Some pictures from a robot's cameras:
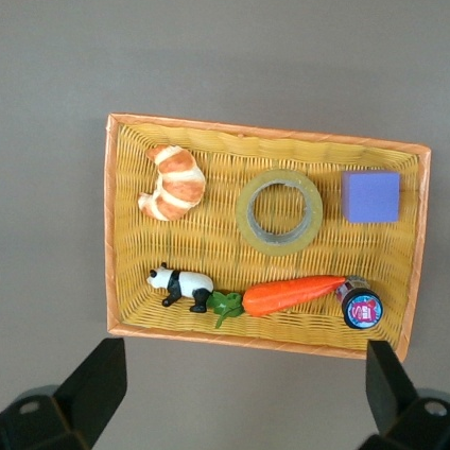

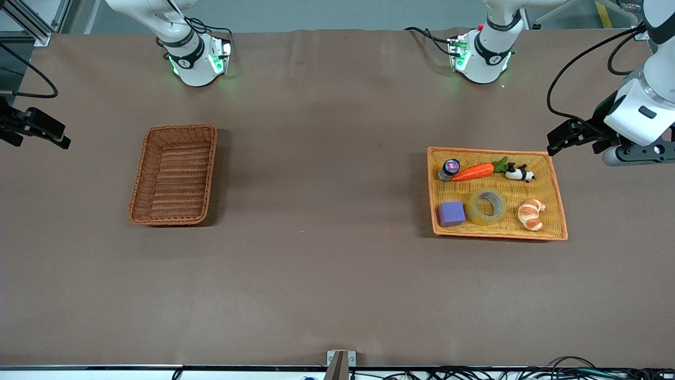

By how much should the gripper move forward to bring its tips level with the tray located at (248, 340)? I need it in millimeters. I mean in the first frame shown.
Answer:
362 millimeters
